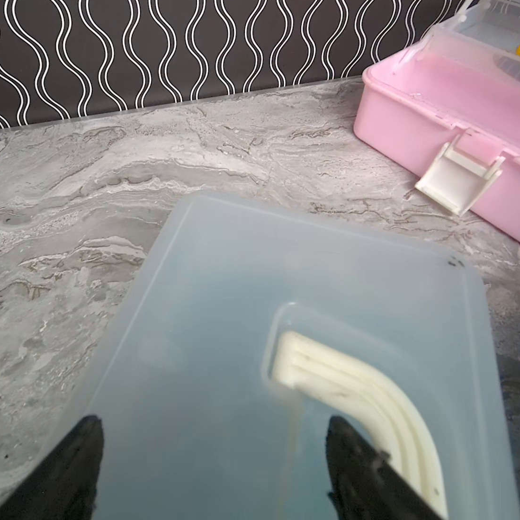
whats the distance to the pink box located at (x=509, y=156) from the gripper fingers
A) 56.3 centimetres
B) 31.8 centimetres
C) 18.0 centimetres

B

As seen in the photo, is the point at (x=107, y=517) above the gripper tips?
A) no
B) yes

A

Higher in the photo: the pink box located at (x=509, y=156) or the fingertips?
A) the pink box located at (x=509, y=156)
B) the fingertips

A

